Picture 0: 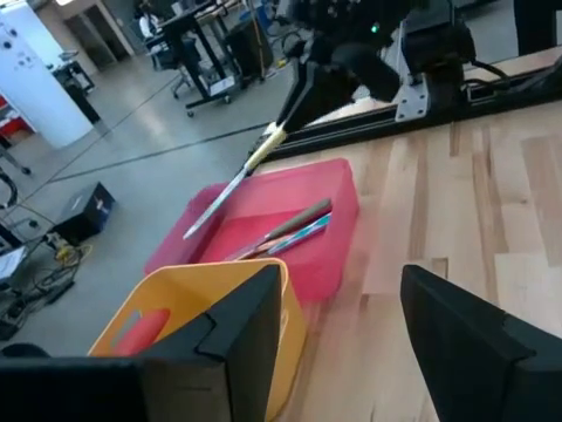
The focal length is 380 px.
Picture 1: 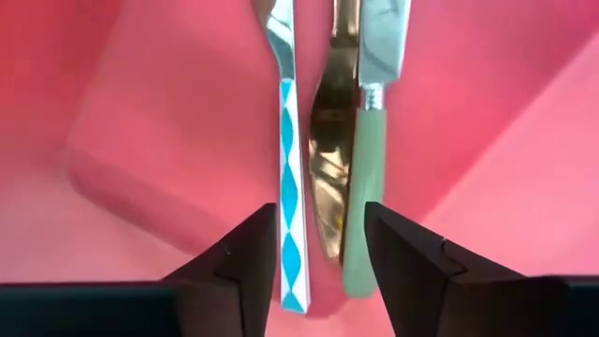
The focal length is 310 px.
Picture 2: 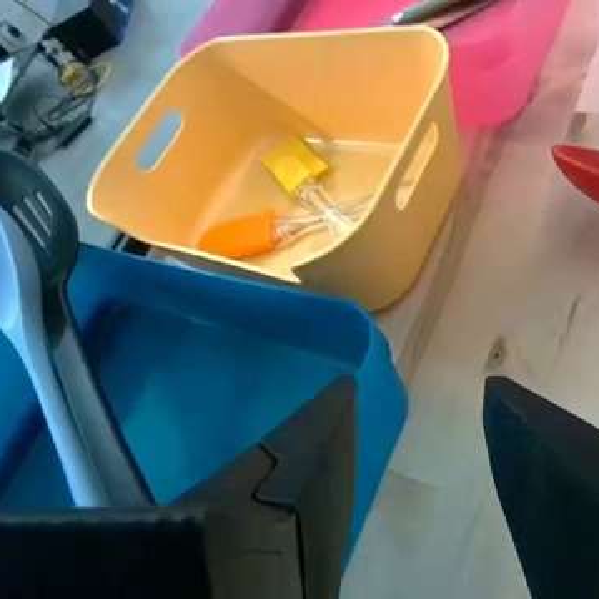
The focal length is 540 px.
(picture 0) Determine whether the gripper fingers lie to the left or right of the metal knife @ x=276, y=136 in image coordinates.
right
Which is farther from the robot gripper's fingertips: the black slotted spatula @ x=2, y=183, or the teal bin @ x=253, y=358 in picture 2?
black slotted spatula
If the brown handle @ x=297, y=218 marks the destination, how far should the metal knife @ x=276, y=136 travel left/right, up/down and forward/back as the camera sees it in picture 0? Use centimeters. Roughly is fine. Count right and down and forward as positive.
(+2, +9, +11)
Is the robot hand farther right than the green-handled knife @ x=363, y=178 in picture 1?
no
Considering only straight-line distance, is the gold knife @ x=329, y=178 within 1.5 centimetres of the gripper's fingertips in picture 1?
no
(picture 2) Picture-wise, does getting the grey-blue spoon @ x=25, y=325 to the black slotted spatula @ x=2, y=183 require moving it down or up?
up
